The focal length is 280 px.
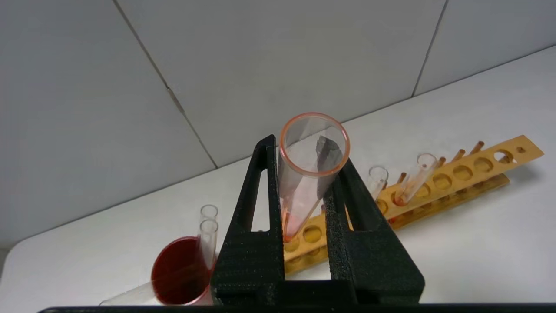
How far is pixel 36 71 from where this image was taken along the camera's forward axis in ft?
0.947

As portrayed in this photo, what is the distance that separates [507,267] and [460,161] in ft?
0.502

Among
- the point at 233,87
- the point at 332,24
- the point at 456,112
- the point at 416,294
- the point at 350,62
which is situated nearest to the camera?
the point at 416,294

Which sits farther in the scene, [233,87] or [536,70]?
[536,70]

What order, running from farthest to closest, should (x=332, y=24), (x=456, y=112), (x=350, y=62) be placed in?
(x=456, y=112), (x=350, y=62), (x=332, y=24)

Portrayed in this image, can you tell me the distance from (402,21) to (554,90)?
368 millimetres

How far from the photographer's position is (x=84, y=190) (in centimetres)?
46.0

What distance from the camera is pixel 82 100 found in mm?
330

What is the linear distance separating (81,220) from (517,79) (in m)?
0.875

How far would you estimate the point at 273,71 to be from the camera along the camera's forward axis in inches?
15.21

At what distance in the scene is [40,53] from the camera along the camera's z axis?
0.910 feet

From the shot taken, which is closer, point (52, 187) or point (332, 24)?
point (332, 24)

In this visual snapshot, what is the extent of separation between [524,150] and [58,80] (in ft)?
1.859

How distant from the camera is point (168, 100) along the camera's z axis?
370 mm

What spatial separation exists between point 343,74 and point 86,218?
20.61 inches

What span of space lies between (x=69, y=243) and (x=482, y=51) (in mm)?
821

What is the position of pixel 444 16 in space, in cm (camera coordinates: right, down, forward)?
(24.9, -20.3, 40.9)

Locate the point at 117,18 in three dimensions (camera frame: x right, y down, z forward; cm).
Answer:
(-15.7, -13.5, 27.5)

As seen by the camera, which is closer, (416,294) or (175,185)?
(416,294)

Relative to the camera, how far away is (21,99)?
1.008 feet

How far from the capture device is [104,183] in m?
0.462

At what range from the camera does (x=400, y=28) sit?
399mm

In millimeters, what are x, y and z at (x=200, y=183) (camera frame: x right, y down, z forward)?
(-138, 54, 520)
